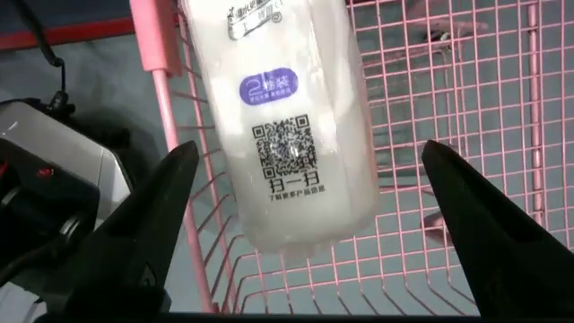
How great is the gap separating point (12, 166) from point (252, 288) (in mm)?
718

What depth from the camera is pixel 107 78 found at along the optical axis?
85.3cm

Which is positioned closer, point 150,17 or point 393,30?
point 150,17

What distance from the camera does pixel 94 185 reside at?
2.153ft

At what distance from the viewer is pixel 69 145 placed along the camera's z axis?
64.2 centimetres

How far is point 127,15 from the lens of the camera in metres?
0.736

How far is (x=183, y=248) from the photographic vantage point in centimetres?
90.6

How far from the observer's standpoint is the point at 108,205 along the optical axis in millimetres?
667

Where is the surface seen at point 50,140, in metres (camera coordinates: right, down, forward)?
(-0.529, -0.045, 0.641)

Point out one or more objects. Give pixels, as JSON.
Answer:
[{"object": "package", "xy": [288, 126]}]

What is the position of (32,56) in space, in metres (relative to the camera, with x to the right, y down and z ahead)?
(-0.730, -0.301, 0.823)

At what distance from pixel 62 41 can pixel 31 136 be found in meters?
0.320

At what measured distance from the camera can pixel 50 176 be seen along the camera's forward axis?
649mm

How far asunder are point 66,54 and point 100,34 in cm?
13.6

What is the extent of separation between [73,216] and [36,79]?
0.455 m

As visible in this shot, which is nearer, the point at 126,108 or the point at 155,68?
the point at 155,68

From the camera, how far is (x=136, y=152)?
2.931 feet
